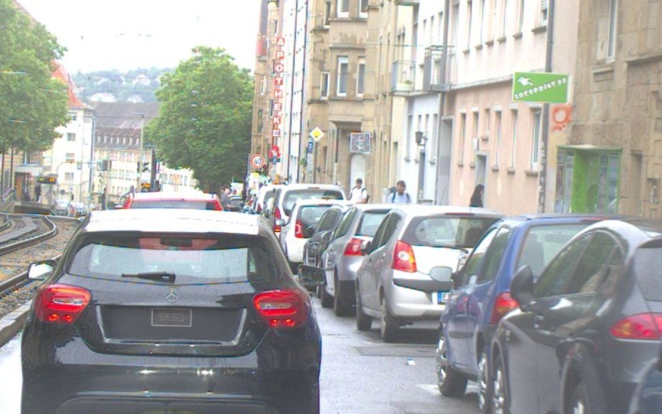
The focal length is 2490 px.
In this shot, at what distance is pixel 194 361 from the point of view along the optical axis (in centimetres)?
1391

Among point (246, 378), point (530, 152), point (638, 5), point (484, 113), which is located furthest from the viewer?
point (484, 113)

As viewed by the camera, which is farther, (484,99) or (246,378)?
(484,99)

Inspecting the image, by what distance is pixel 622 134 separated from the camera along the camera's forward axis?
39.8 m

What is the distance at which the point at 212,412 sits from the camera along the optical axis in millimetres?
13874

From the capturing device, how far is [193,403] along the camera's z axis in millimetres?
13804

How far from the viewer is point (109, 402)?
45.3 ft

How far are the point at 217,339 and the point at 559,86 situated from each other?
96.2 feet

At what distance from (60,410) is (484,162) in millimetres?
47248

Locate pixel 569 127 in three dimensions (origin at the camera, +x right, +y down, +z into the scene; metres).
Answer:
(4.38, -1.44, 46.08)

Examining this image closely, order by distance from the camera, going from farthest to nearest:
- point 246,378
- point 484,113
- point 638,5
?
point 484,113
point 638,5
point 246,378

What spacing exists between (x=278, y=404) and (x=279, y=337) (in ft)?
1.22

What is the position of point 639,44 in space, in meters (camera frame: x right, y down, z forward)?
(4.79, -2.49, 39.00)

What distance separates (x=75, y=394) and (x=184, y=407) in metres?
0.62

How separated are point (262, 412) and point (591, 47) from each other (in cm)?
3278

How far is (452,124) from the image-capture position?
6862 centimetres

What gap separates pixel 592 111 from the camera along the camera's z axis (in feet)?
151

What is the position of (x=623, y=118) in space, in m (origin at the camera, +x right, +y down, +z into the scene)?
(4.66, -1.41, 40.12)

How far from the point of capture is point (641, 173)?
1455 inches

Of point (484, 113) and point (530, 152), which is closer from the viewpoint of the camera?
point (530, 152)

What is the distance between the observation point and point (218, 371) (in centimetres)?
1378

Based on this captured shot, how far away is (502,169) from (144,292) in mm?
43326
